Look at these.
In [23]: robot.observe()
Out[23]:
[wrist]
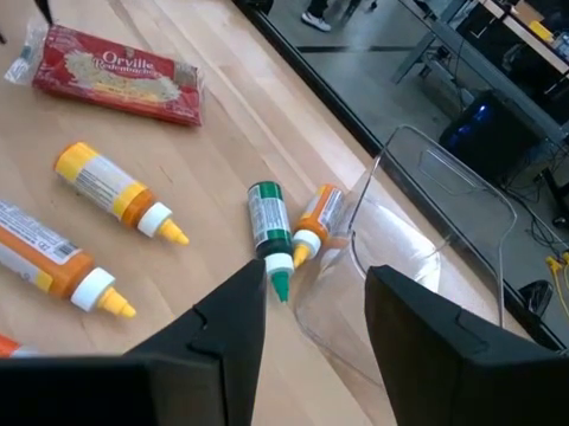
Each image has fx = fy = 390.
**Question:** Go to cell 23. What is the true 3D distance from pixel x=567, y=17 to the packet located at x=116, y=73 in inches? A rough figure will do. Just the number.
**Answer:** 123

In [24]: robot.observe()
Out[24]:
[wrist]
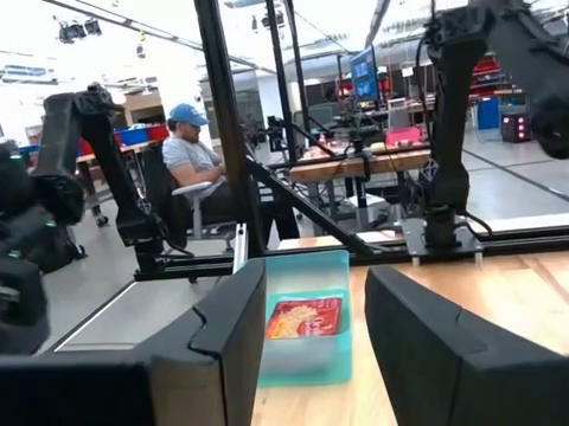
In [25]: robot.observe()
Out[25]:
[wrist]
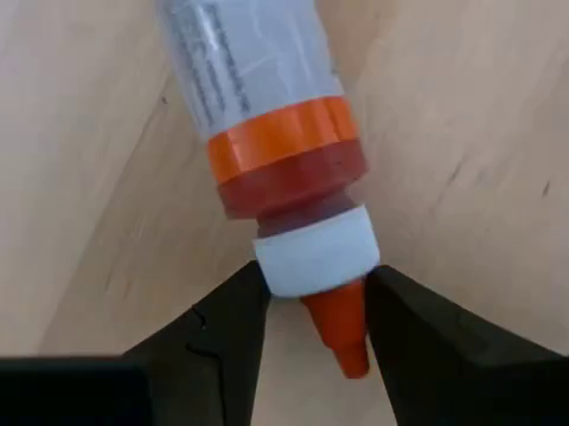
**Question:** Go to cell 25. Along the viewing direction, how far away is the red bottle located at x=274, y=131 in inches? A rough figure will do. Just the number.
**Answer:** 3

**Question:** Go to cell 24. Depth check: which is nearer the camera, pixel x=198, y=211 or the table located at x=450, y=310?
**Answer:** table located at x=450, y=310

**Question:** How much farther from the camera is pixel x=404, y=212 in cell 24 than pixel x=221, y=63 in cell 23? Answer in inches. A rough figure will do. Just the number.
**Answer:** 96

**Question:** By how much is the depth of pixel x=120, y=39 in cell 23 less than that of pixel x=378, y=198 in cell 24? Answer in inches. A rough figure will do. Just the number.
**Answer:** 126

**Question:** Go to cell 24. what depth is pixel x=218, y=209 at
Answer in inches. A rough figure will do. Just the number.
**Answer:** 101

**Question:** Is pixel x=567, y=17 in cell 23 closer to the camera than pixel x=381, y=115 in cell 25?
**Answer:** no

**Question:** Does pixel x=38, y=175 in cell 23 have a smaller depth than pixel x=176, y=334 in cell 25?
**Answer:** no

